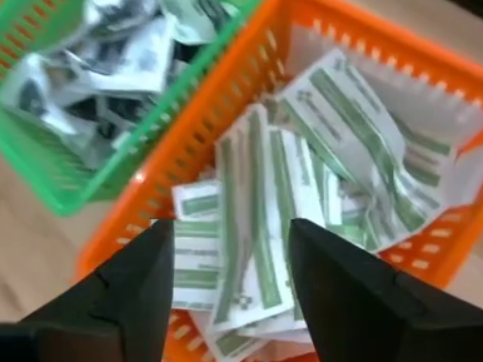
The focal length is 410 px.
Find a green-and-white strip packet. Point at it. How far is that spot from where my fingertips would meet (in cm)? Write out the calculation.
Where the fingertips would meet: pixel (237, 233), depth ≈ 10.9 cm
Green-and-white strip packet: pixel (198, 264), depth ≈ 15.5 cm
Forward = object depth - fingertip depth = 15.5 - 10.9 = 4.6 cm
Right of the fingertips ≈ -1.1 cm
Down from the fingertips ≈ 2.0 cm
Total distance = √(forward² + right² + down²) = √(4.6² + (-1.1)² + 2.0²) = 5.1 cm
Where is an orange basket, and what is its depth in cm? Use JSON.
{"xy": [432, 253], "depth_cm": 14.3}
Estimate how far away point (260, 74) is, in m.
0.190
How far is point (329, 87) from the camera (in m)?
0.174
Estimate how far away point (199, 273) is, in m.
0.154
